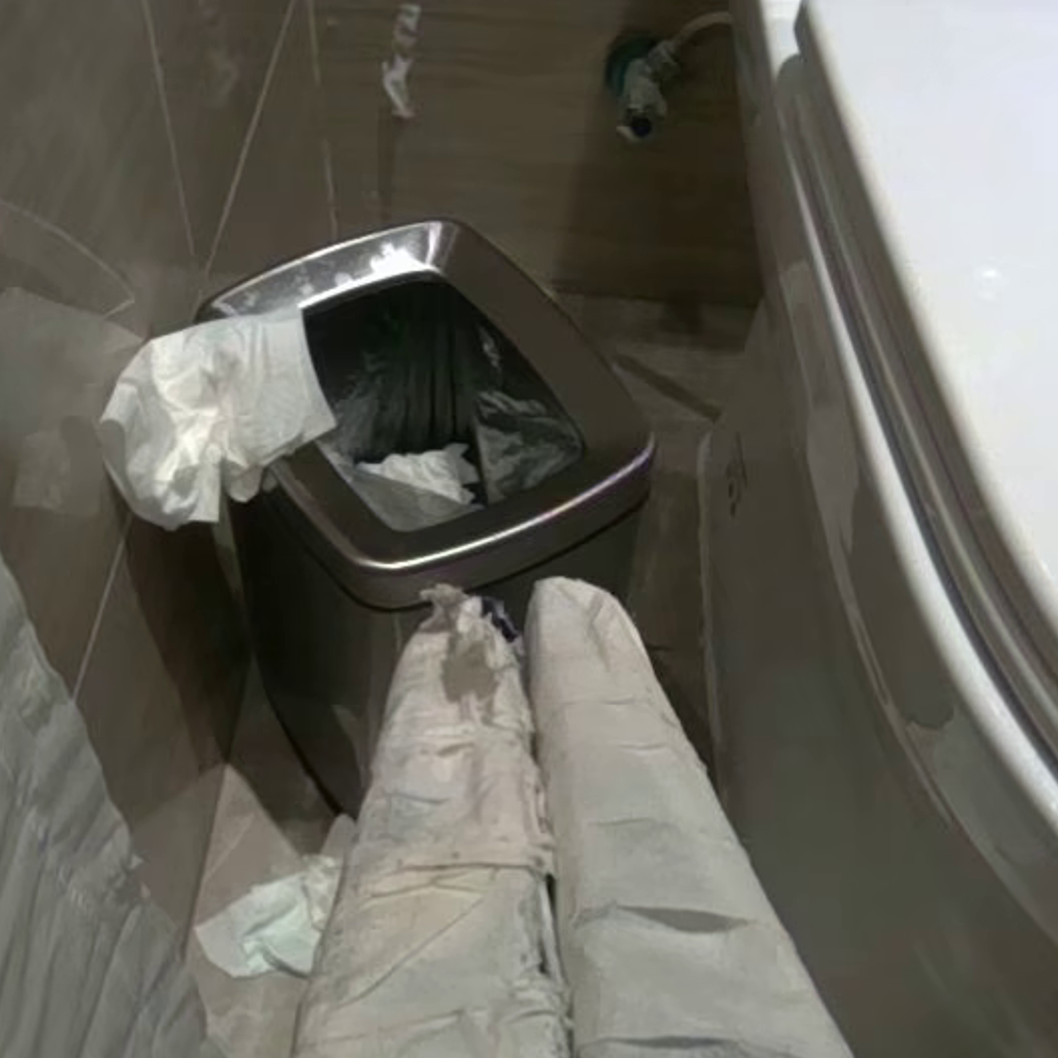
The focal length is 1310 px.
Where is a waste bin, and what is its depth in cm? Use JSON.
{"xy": [484, 404], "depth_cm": 71.8}
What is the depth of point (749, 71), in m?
0.608
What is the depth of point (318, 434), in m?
0.599
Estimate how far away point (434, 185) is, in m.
1.044
